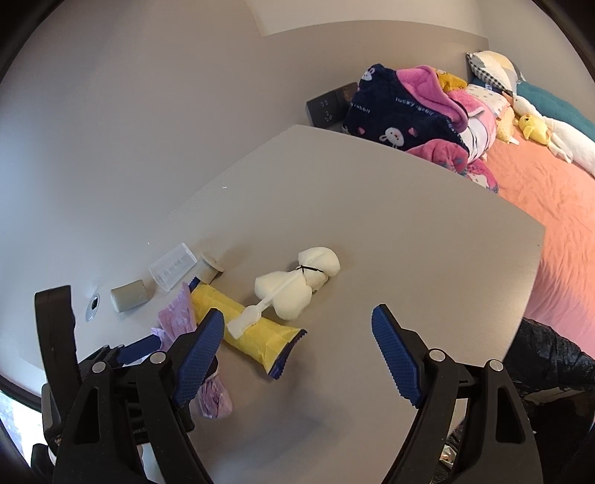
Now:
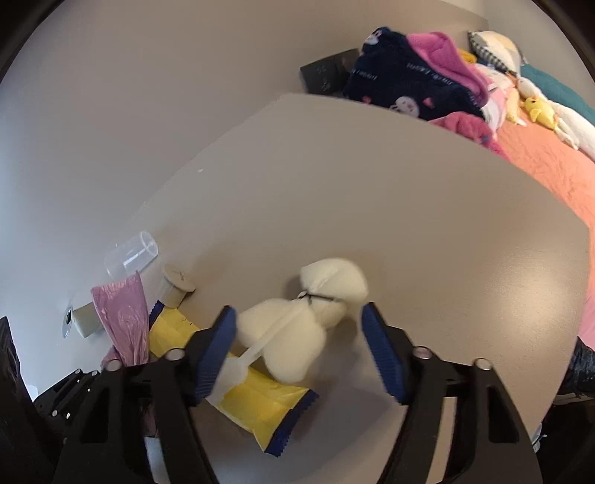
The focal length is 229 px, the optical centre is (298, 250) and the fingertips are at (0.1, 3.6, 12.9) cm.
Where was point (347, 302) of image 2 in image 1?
[326, 273]
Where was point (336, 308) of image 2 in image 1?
[319, 275]
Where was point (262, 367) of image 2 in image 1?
[272, 310]
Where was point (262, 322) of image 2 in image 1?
[273, 281]
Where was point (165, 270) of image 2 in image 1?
[203, 255]
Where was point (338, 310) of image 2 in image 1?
[321, 277]
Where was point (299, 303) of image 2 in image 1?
[296, 272]
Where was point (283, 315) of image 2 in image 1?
[286, 278]
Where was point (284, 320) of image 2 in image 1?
[286, 281]
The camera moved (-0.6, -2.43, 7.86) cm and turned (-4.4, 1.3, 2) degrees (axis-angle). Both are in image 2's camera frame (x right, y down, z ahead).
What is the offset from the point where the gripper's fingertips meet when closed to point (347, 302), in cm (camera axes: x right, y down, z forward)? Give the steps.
In image 1: (326, 273)
Lens distortion: small
Corrected for the turn = (326, 273) rotated by (4.4, -1.3, -2) degrees = (321, 254)
Parallax in y = 254 - 302 = -48 px
Pixels from centre = 254 - 250 = 4 px
Depth = (focal length * move down - pixels from centre * move ahead) / parallax = (229 * (-2.43) - 4 * 7.86) / (-48) = (-556.47 - 31.44) / (-48) = -587.91 / (-48) = 12.2 cm
Right of the camera = (x - centre x) * depth / focal length = (347 - 298) * 12.2 / 229 = 2.6 cm
Down from the camera = (y - centre y) * depth / focal length = (302 - 250) * 12.2 / 229 = 2.8 cm
Offset = (right, down, depth) - fingertips = (2.6, 2.8, 12.2) - (0.1, 3.6, 12.9) = (2.5, -0.8, -0.7) cm
Would closing now pinch that exact spot? maybe
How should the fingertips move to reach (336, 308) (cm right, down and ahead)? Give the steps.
In image 1: (319, 275)
Lens distortion: small
Corrected for the turn = (319, 275) rotated by (4.4, -1.3, -2) degrees = (314, 257)
Parallax in y = 257 - 308 = -51 px
Pixels from centre = 257 - 250 = 7 px
Depth = (focal length * move down - pixels from centre * move ahead) / parallax = (229 * (-2.43) - 7 * 7.86) / (-51) = (-556.47 - 55.02) / (-51) = -611.49 / (-51) = 12.0 cm
Right of the camera = (x - centre x) * depth / focal length = (336 - 298) * 12.0 / 229 = 2.0 cm
Down from the camera = (y - centre y) * depth / focal length = (308 - 250) * 12.0 / 229 = 3.0 cm
Offset = (right, down, depth) - fingertips = (2.0, 3.0, 12.0) - (0.1, 3.6, 12.9) = (1.9, -0.6, -0.9) cm
Would closing now pinch that exact spot? yes
